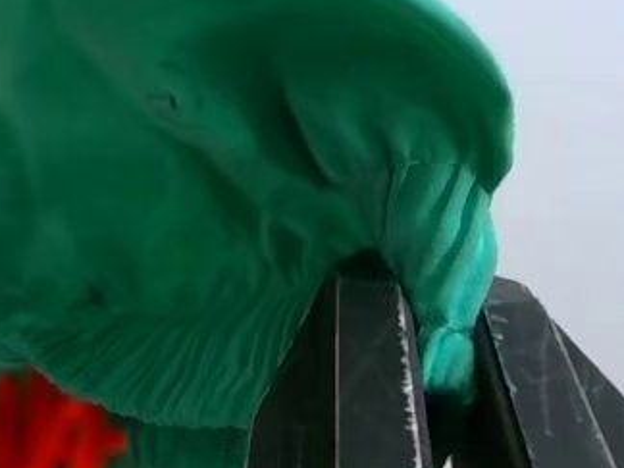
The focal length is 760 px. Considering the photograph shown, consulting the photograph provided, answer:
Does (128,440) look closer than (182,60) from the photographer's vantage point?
No

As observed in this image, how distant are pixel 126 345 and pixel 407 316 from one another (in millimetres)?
63

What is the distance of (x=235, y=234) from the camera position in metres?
0.109

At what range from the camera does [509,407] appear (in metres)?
0.066

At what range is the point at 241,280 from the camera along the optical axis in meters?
0.111

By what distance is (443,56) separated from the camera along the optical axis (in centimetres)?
8.1

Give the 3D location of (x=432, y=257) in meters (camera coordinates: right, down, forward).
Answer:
(0.012, 0.002, 0.076)

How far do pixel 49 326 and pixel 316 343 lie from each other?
71 mm

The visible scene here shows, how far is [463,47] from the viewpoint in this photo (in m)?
0.081

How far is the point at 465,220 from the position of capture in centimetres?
7.8

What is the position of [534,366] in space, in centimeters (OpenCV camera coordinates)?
(2.1, 1.2, 6.9)

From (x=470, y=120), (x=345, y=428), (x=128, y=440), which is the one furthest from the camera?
(x=128, y=440)

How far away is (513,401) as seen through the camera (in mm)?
66

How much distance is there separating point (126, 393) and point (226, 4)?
63 mm

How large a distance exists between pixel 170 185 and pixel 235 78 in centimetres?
2.7

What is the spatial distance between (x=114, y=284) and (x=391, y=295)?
2.46 inches

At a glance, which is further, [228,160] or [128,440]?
[128,440]

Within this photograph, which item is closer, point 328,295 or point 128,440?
point 328,295

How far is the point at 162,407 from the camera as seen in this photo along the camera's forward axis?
0.383ft

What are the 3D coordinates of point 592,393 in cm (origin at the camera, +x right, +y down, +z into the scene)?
(2.6, 1.5, 6.8)

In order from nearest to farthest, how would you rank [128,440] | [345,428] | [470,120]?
[345,428], [470,120], [128,440]

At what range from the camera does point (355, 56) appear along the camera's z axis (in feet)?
0.279

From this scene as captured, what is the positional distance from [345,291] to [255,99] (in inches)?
1.17
